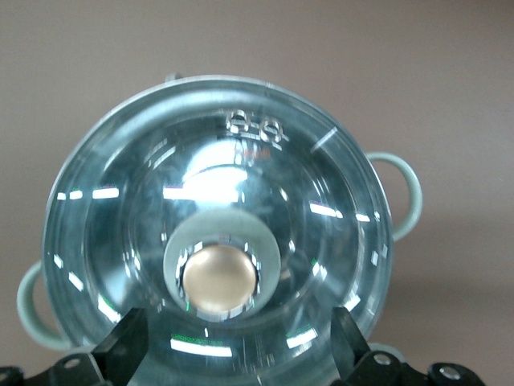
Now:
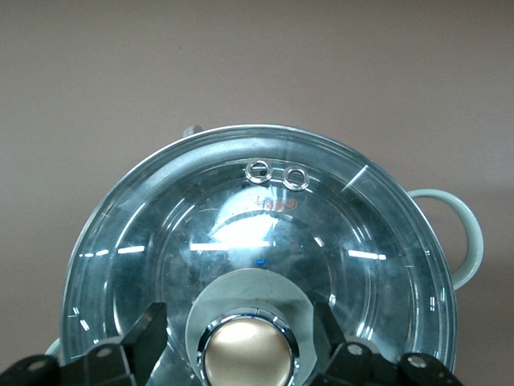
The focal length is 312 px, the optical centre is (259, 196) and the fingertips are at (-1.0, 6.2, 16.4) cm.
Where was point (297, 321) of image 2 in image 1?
[263, 252]
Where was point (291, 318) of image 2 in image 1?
[257, 250]
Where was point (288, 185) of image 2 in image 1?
[263, 137]
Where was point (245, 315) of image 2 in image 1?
[220, 242]
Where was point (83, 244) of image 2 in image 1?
[61, 186]
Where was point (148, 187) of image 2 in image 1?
[126, 132]
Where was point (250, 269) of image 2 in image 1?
[224, 209]
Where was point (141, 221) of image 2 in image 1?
[117, 166]
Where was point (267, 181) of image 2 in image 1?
[243, 132]
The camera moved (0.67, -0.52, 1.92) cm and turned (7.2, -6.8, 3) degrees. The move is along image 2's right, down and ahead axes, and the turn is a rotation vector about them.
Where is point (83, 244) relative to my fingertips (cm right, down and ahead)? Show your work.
Match in image 1: (61, 186)
Lens distortion: small
Without the rotation = (61, 186) rotated by (-7.2, 6.8, -3) degrees = (109, 234)
Shift in x = 109 - 83 = 26 px
Pixels from centre = 109 - 259 = -150 px
Depth = (focal length * move right - pixels from centre * move ahead) / shift = (312 * 0.67 - (-150) * 1.92) / 26 = (209.04 - (-288)) / 26 = 497.04 / 26 = 19.1 cm
Right of the camera = (x - centre x) * depth / focal length = (83 - 259) * 19.1 / 312 = -10.8 cm
Down from the camera = (y - centre y) * depth / focal length = (244 - 196) * 19.1 / 312 = 2.9 cm
Offset = (right, down, depth) - fingertips = (-10.8, 2.9, 19.1) - (-1.0, 6.2, 16.4) = (-9.8, -3.3, 2.7) cm
Between the fingers? no
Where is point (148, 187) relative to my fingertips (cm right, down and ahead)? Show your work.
Match in image 1: (126, 132)
Lens distortion: small
Without the rotation = (126, 132) rotated by (-7.2, 6.8, -3) degrees = (168, 180)
Shift in x = 168 - 148 = 20 px
Pixels from centre = 168 - 259 = -91 px
Depth = (focal length * move right - pixels from centre * move ahead) / shift = (312 * 0.67 - (-91) * 1.92) / 20 = (209.04 - (-174.72)) / 20 = 383.76 / 20 = 19.2 cm
Right of the camera = (x - centre x) * depth / focal length = (148 - 259) * 19.2 / 312 = -6.8 cm
Down from the camera = (y - centre y) * depth / focal length = (187 - 196) * 19.2 / 312 = -0.6 cm
Offset = (right, down, depth) - fingertips = (-6.8, -0.6, 19.2) - (-1.0, 6.2, 16.4) = (-5.8, -6.8, 2.8) cm
Between the fingers? no
